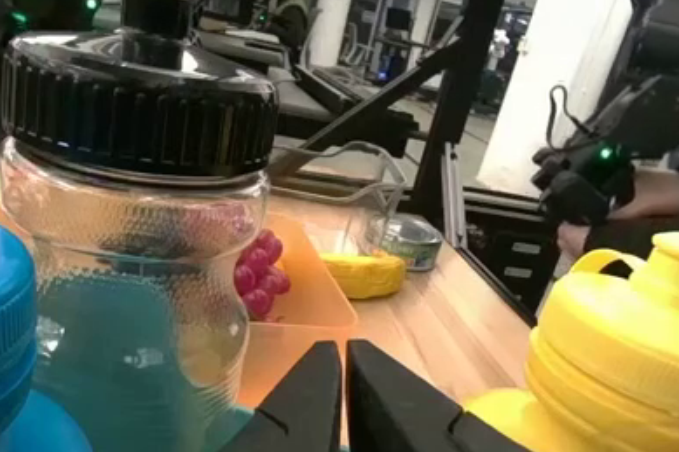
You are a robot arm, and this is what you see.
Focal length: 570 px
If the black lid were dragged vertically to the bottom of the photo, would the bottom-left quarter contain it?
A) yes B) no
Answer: A
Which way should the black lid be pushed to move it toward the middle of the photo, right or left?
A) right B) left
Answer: A
